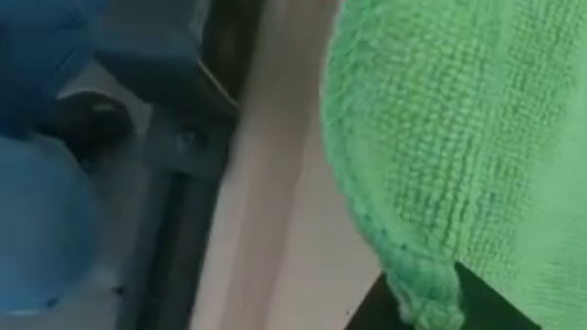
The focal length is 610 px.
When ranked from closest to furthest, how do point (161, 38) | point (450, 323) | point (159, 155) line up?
point (450, 323) < point (161, 38) < point (159, 155)

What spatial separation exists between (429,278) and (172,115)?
116 millimetres

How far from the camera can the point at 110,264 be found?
0.185 meters

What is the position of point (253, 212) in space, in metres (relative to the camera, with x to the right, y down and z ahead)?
(-0.011, 0.014, 0.183)

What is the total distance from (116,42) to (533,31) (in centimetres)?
9.8

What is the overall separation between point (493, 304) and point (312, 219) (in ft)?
0.334

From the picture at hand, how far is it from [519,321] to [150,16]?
10.1cm

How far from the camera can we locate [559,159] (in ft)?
0.497

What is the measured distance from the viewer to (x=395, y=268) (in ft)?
0.297

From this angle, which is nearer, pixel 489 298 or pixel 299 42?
pixel 489 298

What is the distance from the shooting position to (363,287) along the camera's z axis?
176 mm

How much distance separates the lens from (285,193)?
0.183 m

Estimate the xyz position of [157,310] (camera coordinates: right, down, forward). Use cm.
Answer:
(-3.8, 4.2, 18.0)

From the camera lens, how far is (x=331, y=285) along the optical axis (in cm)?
17.7

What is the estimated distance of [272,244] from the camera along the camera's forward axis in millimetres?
181

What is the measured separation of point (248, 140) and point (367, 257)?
5.0 cm

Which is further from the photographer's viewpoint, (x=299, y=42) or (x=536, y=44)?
(x=299, y=42)

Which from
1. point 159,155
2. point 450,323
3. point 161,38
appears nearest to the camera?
point 450,323

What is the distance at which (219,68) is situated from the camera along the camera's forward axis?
15.2cm

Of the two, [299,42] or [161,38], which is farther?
[299,42]

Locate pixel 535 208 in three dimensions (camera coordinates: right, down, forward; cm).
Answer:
(6.0, 1.1, 14.7)

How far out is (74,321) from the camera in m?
0.186

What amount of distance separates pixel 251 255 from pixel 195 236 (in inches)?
0.69
